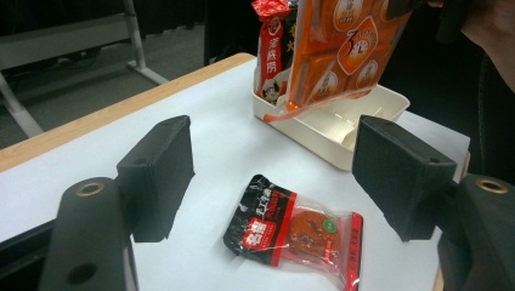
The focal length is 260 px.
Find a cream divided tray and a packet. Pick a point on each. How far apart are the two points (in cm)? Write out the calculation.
Cream divided tray: at (322, 136), depth ≈ 39.2 cm
Packet: at (283, 227), depth ≈ 31.4 cm
Difference across the image ≈ 12.9 cm
Depth difference = 39.2 - 31.4 = 7.8 cm
Total distance = √(difference across the image² + depth difference²) = √(12.9² + 7.8²) = 15.1 cm
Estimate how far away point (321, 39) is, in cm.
24.9
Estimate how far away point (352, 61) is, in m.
0.288
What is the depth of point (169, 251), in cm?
29.5
